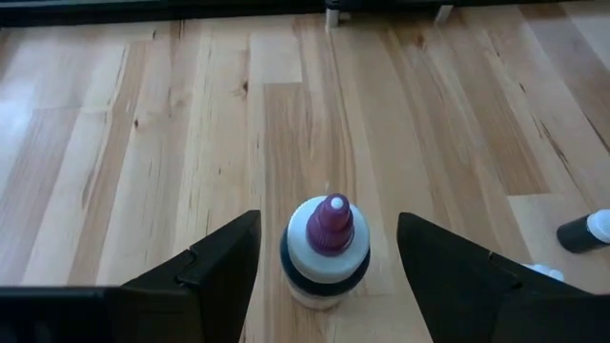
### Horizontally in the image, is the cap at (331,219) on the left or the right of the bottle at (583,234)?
left

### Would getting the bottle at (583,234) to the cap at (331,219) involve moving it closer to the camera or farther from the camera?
closer

